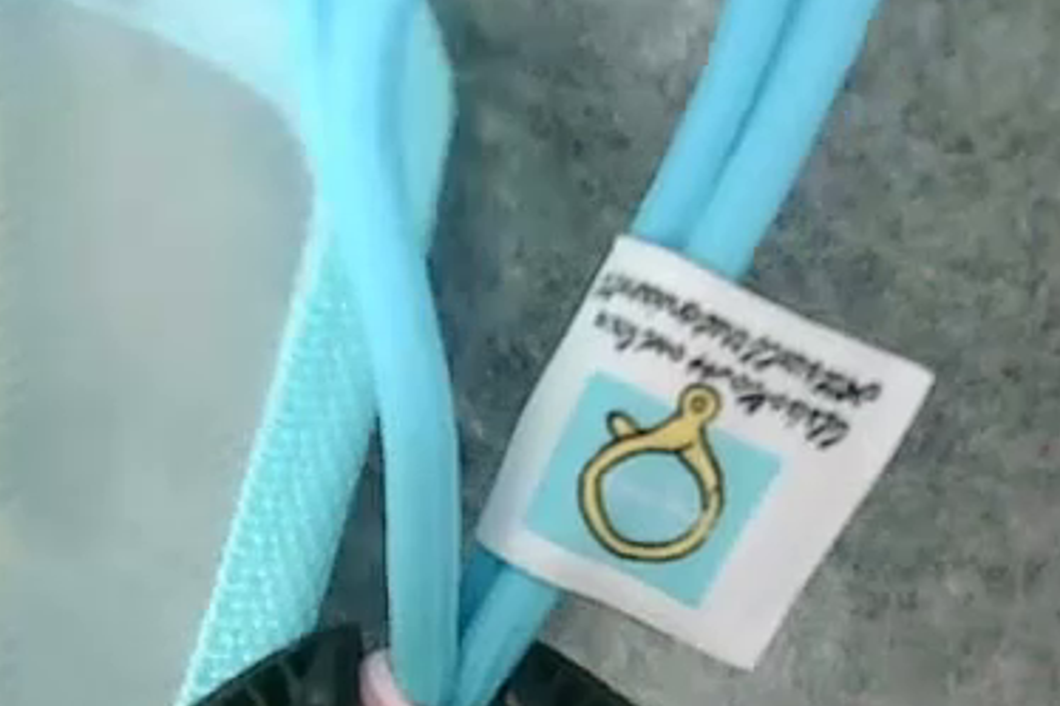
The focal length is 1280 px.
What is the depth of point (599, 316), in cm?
11.3
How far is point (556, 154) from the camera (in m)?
0.131
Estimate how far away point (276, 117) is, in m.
0.134
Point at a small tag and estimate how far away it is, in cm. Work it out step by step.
Location: (704, 494)
Edge pixels: (627, 614), (771, 303)
Size in pixels = sqrt((771 - 627)**2 + (614 - 303)**2) = 343 px
Real size ~ 3.2 cm
Depth = focal length * real size / size in pixels = 1280 * 3.2 / 343 = 11.9 cm
